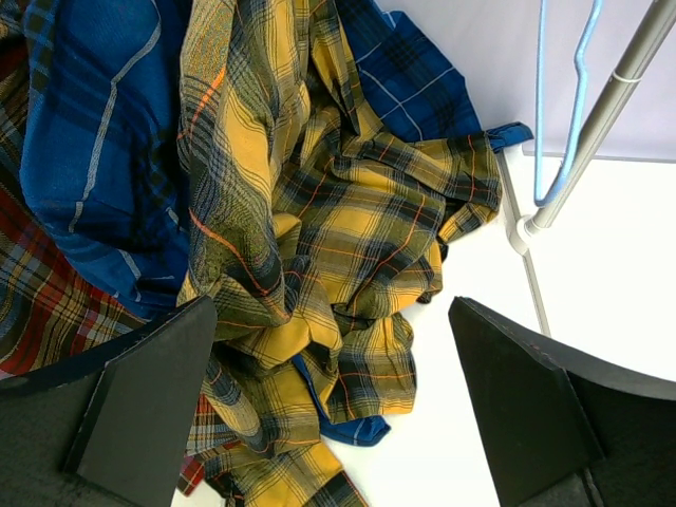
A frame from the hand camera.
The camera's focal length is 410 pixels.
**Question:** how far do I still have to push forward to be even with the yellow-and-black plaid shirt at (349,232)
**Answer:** 0.233 metres

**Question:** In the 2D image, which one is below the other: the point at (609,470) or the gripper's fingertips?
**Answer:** the point at (609,470)

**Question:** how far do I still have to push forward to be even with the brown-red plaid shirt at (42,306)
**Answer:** 0.064 metres

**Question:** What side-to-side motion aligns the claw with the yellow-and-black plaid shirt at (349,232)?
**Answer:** 0.011 metres to the right

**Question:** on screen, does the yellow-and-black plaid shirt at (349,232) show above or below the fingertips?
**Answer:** above

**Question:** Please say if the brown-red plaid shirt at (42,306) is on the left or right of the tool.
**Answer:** left

